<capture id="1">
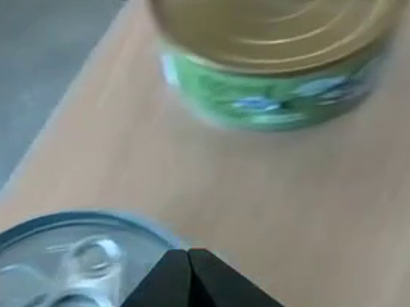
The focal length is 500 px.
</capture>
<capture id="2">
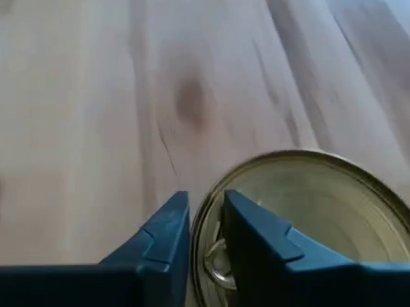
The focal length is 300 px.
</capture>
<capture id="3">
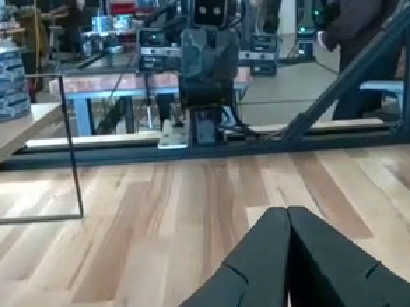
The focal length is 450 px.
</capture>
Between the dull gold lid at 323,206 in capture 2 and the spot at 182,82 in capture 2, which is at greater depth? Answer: The spot at 182,82 in capture 2
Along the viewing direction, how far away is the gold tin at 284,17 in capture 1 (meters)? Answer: 0.163 metres
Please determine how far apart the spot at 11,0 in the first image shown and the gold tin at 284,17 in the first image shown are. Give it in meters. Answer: 1.867 metres
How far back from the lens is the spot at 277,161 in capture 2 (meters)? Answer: 0.142 metres
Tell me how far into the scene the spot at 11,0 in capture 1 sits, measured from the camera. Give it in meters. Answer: 1.793 metres
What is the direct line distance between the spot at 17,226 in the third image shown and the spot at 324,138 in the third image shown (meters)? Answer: 0.491 metres
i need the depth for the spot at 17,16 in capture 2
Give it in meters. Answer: 0.194 metres
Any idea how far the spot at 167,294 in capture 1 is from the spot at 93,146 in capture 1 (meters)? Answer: 0.110 metres
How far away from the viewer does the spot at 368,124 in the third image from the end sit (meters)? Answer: 0.172 metres
